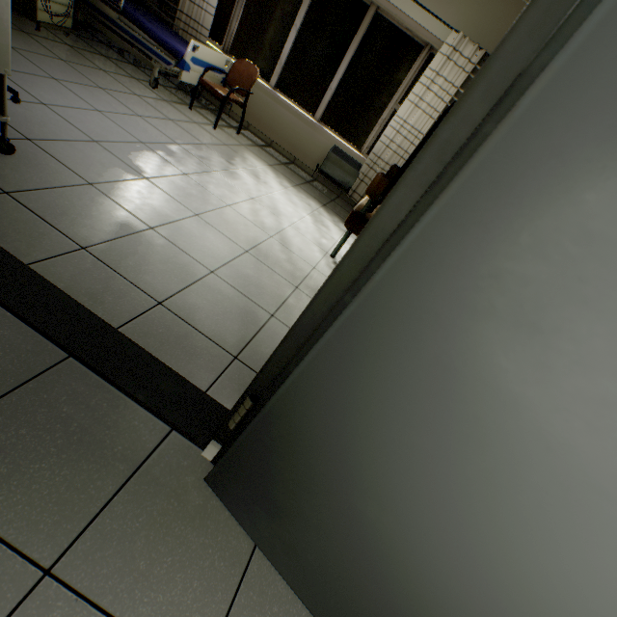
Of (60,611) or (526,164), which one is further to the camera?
(60,611)

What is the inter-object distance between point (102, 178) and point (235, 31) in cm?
456

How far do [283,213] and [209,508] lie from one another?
119 inches

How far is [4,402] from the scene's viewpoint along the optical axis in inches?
40.2

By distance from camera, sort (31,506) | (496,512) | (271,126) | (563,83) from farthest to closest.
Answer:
(271,126) → (31,506) → (496,512) → (563,83)

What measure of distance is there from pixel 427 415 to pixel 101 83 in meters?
4.65

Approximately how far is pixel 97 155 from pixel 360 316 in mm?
2700

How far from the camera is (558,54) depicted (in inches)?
15.8

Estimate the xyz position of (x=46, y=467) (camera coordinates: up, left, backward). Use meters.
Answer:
(-0.50, 0.82, -0.96)

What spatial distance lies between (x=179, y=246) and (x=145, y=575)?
1.74 m

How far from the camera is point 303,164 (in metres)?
5.41

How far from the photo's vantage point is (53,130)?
7.50 feet

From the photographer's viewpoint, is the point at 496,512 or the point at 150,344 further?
the point at 150,344

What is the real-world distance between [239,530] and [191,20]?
6.66 m

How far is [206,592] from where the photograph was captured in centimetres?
95

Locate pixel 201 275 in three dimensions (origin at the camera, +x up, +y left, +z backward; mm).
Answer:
(216, 693, -2006)

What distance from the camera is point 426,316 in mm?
575

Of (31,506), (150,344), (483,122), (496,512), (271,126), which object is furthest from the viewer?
(271,126)

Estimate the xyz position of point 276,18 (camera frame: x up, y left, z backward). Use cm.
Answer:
(449, 50, -478)

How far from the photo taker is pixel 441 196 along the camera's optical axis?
510mm

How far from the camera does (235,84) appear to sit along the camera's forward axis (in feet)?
14.9

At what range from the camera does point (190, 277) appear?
193 cm

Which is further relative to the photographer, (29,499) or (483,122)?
(29,499)
